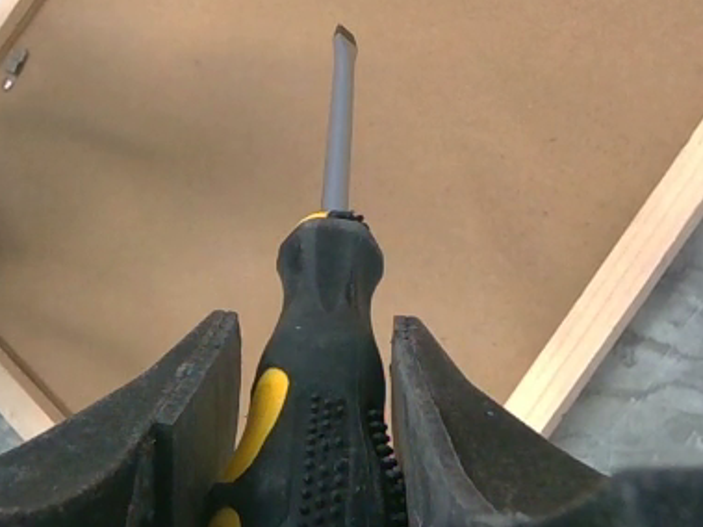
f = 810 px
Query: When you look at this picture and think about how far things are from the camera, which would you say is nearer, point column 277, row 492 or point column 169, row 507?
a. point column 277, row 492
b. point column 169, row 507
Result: b. point column 169, row 507
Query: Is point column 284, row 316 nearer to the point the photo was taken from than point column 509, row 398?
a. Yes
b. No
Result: a. Yes
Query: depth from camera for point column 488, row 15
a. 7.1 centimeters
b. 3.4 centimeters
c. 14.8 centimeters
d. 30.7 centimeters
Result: d. 30.7 centimeters
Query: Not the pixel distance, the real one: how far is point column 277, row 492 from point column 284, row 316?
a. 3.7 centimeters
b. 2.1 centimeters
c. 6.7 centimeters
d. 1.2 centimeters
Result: a. 3.7 centimeters
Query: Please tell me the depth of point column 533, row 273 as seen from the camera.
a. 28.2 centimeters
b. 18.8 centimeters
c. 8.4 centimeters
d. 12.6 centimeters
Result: a. 28.2 centimeters
